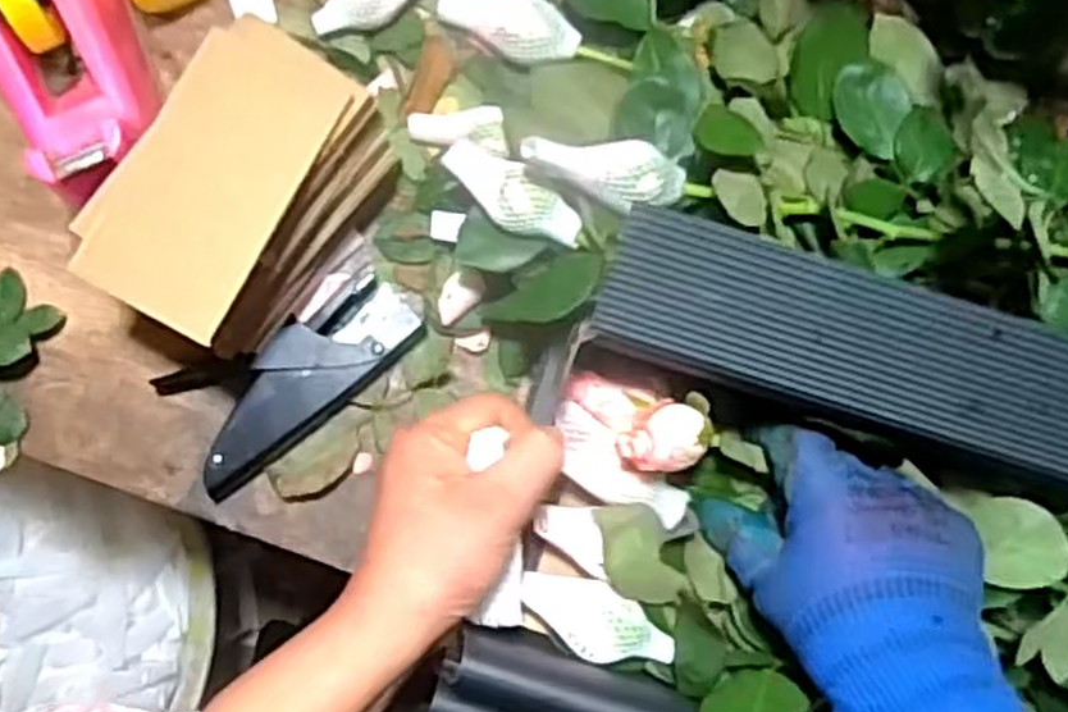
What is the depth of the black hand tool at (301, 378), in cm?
57.3
